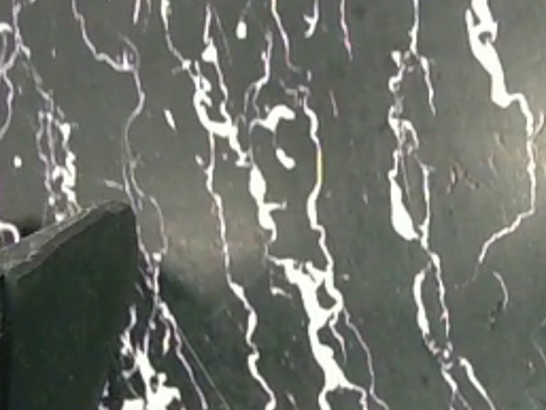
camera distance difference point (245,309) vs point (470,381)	2.2 inches.
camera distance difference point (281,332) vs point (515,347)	2.2 inches.
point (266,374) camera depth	16.2 inches.
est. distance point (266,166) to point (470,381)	5.4 inches.
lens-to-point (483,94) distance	13.9 inches.
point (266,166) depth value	16.1 inches.
